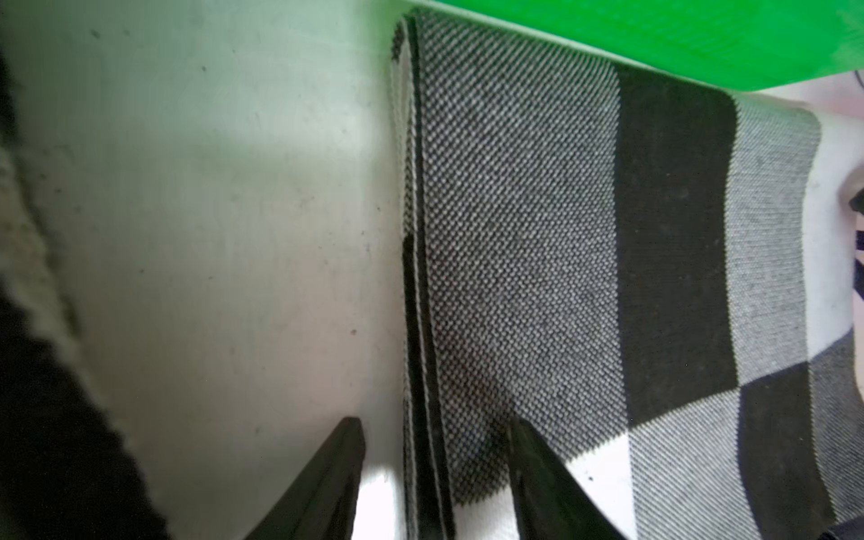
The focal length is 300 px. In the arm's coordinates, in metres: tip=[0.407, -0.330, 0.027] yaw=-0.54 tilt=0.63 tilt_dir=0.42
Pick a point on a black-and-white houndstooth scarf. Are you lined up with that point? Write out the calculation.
Black-and-white houndstooth scarf: at (625, 304)
Spot straight below the gripper: (433, 436)
Offset right in the image: about 0.072 m
Offset up in the image: about 0.037 m
Image right, in the arm's axes = (cos(yaw), sin(yaw)) = (cos(-0.54), sin(-0.54)) = (0.858, -0.514)
Image up, in the arm's axes = (-sin(yaw), cos(yaw)) = (0.514, 0.858)
Move = offset right * image right + offset up * image up = 0.072 * (0.858, -0.514) + 0.037 * (0.514, 0.858) = (0.081, -0.005) m
Target = tip + move = (0.407, -0.330) + (0.081, -0.005) = (0.488, -0.335) m
Length of the move = sqrt(0.081^2 + (-0.005)^2) = 0.081 m
Lined up (within 0.02 m)? 0.081 >= 0.02, so no
